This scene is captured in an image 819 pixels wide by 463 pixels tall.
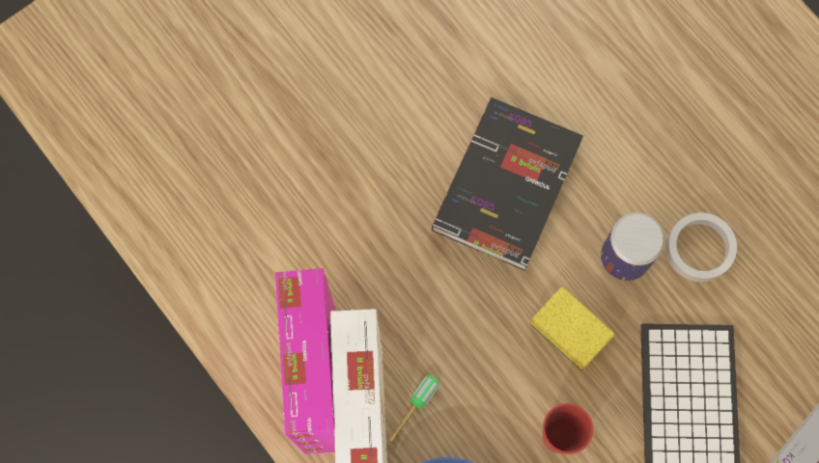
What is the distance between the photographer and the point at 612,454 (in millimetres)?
1799

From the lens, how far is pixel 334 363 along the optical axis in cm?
153.8

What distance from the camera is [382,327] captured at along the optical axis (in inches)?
72.63

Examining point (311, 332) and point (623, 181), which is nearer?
point (311, 332)

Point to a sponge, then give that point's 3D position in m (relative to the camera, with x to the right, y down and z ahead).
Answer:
(572, 328), at (0.227, 0.135, 1.804)

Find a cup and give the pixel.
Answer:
(567, 429)

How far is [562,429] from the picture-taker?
1.804 meters

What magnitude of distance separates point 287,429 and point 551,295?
0.506 meters

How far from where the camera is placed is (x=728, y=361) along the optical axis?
1.814 metres

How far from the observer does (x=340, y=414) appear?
4.997 ft

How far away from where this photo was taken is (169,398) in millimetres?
2433

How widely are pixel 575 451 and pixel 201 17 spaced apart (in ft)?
2.813

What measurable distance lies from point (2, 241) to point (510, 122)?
3.733ft

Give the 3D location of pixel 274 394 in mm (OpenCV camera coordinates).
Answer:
(-190, 229, 1822)

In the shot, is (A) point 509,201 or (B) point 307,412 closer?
(B) point 307,412

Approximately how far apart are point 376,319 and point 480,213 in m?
0.363

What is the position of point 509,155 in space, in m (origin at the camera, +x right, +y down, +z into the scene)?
(0.145, -0.110, 1.880)

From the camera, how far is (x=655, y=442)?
1.786 m

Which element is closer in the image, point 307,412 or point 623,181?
point 307,412
